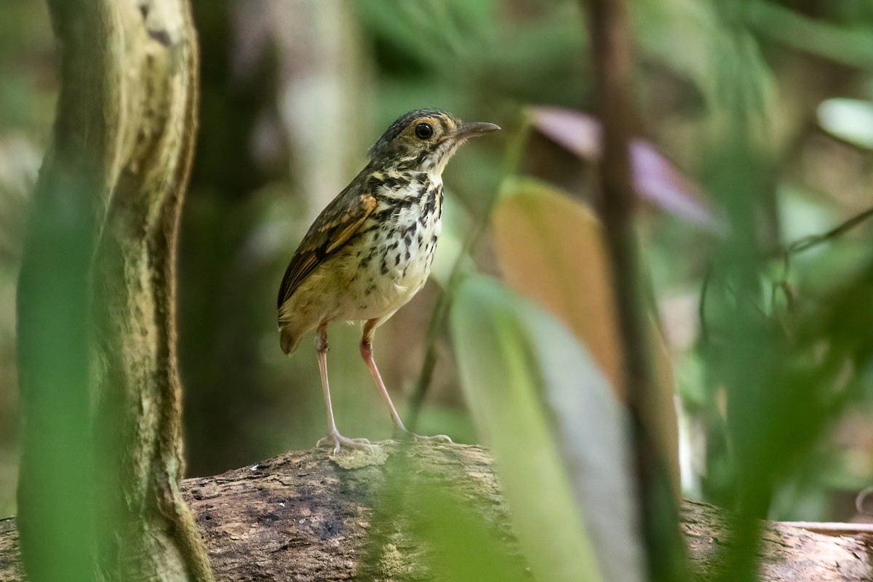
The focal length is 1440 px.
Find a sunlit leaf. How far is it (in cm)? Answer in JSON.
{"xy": [642, 163], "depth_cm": 60.4}
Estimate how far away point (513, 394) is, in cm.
45.1
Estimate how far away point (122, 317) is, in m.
0.425
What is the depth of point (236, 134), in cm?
76.9
